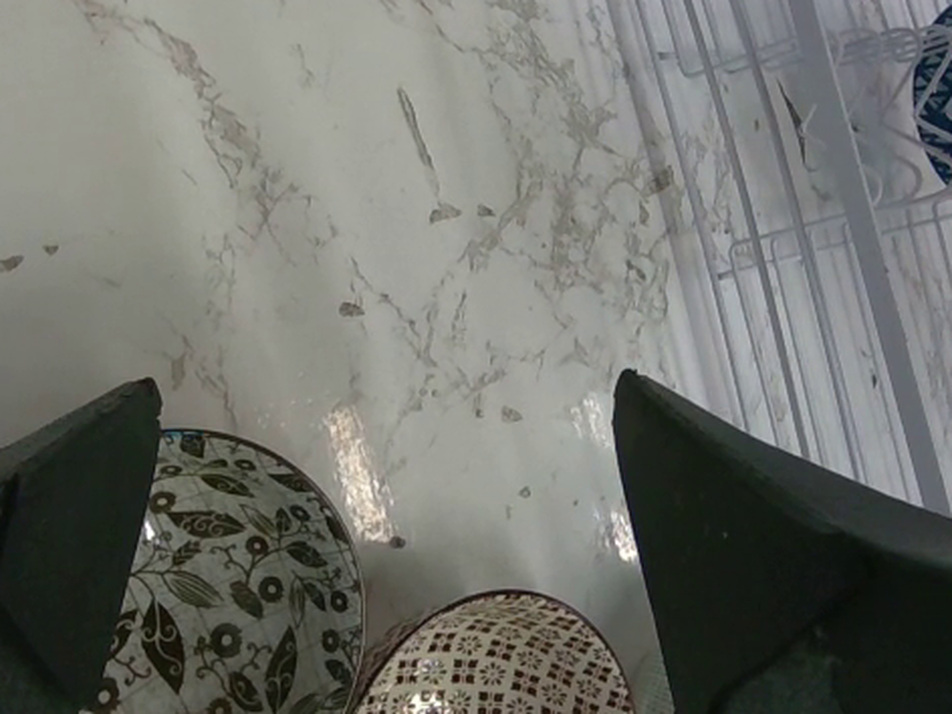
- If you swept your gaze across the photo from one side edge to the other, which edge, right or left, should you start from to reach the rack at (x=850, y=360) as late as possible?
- Left.
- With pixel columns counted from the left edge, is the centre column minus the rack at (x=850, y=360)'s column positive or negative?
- Negative.
